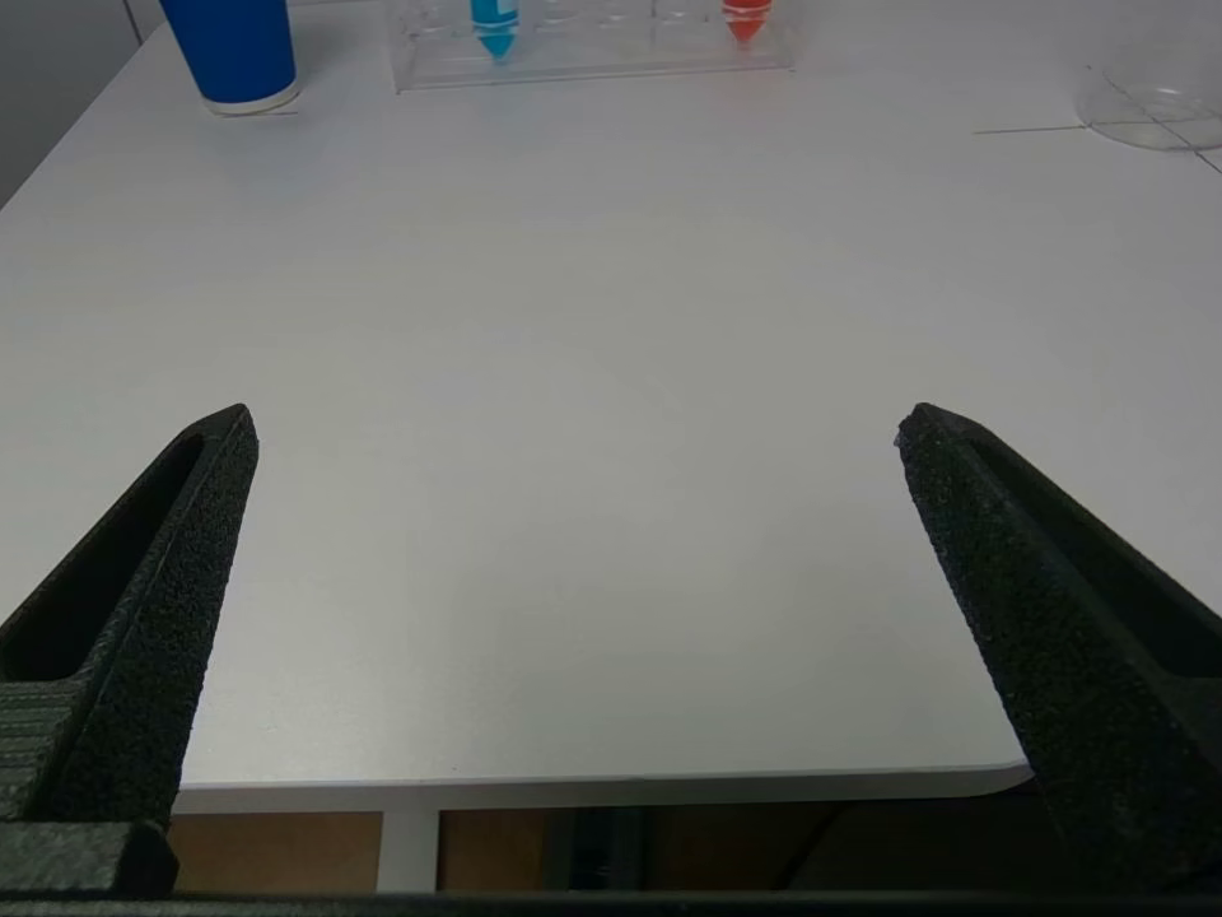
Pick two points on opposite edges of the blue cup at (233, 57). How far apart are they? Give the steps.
Actual size ≈ 6.1 cm
Endpoints: (185, 57), (293, 57)
Size in pixels = 293 − 185 = 108 px
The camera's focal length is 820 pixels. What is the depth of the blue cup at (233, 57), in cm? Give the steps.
Distance from the camera = focal length × actual size / size in pixels = 820 × 6.1 / 108 = 46.3 cm
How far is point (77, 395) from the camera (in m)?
0.322
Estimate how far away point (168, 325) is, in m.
0.350
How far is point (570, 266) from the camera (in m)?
0.359
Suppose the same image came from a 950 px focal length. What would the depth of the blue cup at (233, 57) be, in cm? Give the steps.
Distance from the camera = focal length × actual size / size in pixels = 950 × 6.1 / 108 = 53.7 cm
